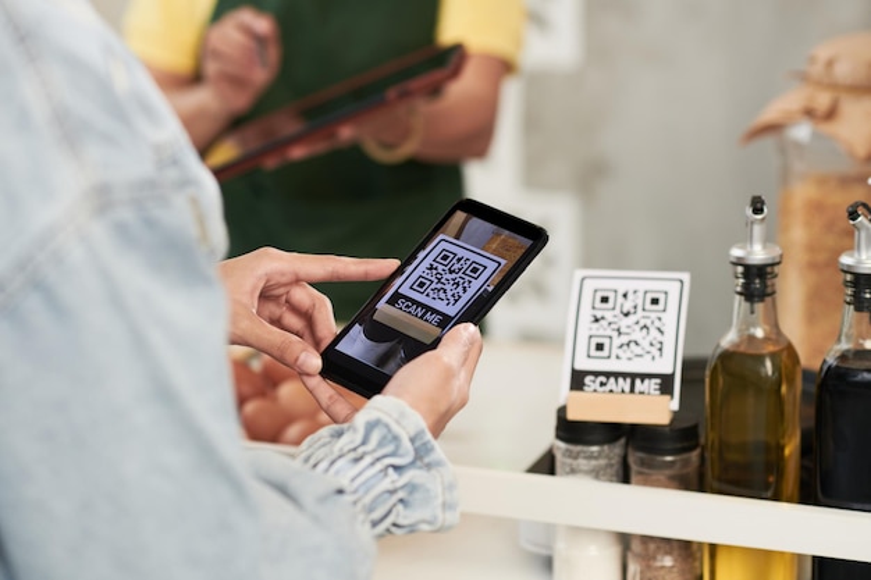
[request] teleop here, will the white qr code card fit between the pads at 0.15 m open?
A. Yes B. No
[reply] A. Yes
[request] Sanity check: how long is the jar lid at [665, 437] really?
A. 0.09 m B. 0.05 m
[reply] B. 0.05 m
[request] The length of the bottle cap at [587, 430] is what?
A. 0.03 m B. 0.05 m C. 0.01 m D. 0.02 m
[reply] B. 0.05 m
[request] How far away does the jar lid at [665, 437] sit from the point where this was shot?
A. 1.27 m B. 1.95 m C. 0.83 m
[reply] A. 1.27 m
